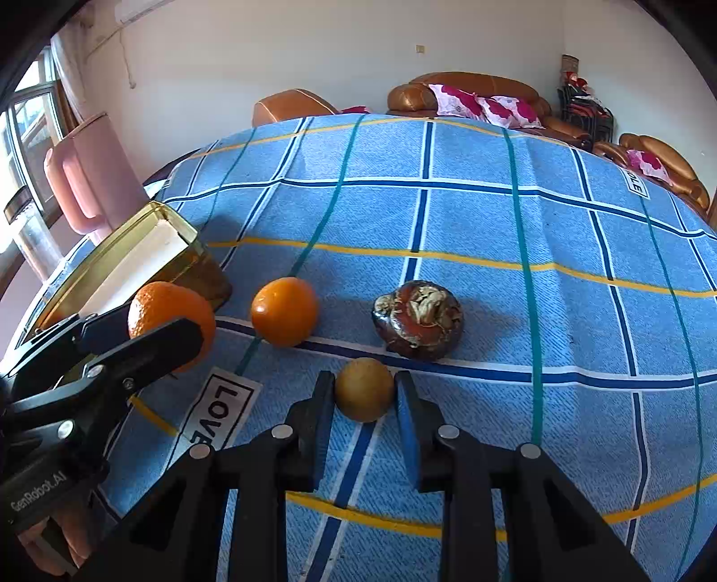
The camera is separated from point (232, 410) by 5 inches.
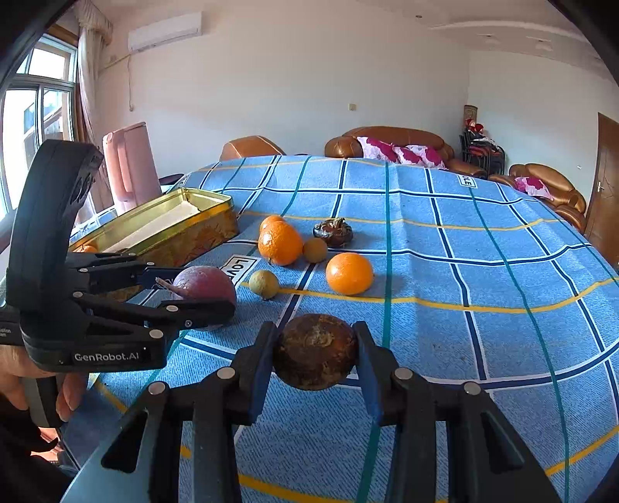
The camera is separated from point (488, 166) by 102 inches.
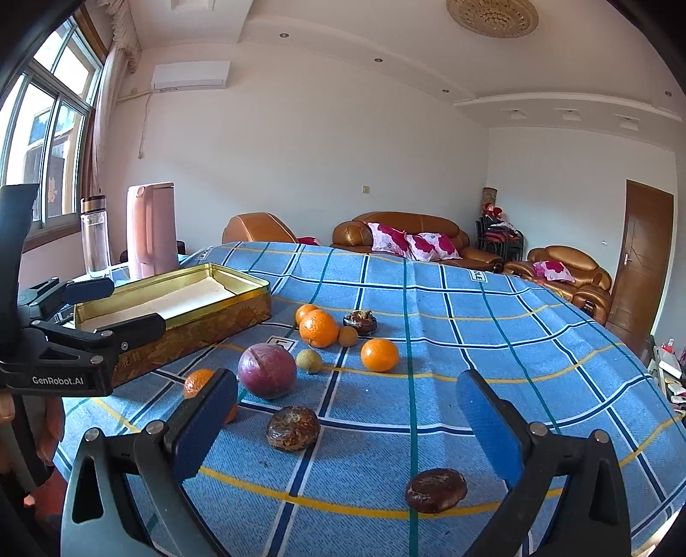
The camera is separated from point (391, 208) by 126 inches.
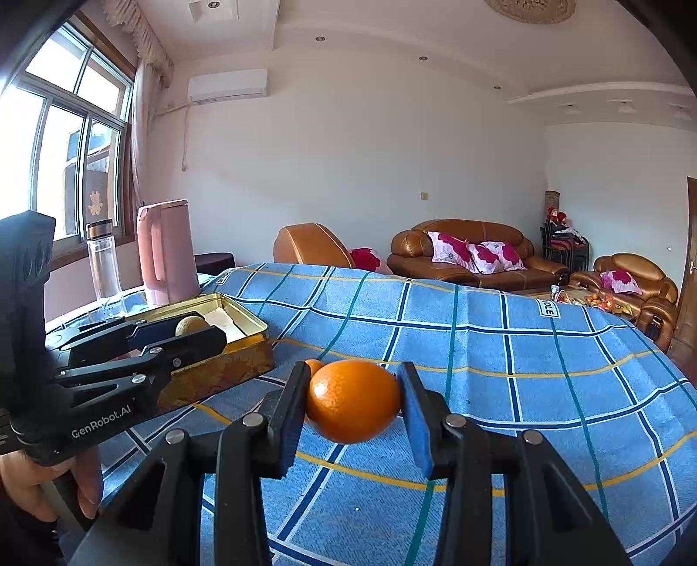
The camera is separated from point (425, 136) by 100 inches.
